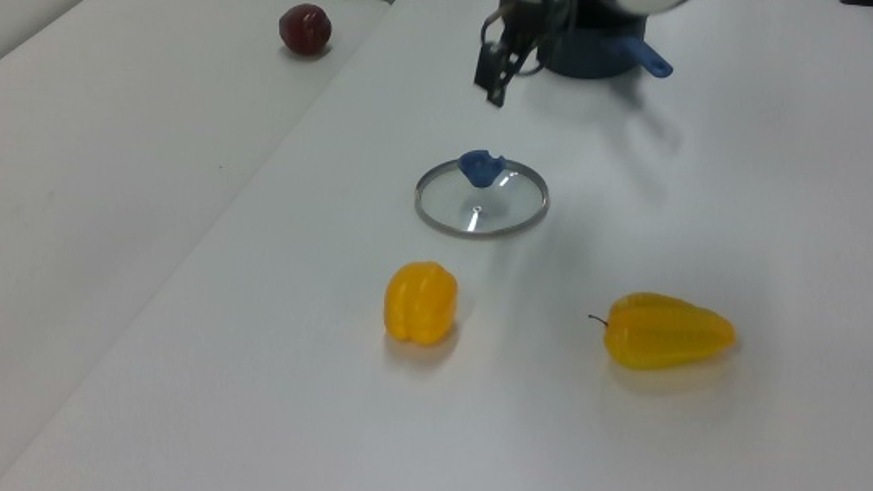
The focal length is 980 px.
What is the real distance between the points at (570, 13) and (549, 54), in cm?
6.1
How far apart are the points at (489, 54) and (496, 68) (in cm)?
1.7
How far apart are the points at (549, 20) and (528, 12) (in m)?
0.026
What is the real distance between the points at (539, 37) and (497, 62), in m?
0.076
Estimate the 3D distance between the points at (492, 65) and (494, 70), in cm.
0.6
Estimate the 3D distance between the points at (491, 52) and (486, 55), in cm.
0.9
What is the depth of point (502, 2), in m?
1.049
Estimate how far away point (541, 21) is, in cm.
103.6
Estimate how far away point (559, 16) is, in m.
1.041
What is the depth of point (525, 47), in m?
1.084
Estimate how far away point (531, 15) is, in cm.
102.9
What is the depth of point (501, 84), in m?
1.105
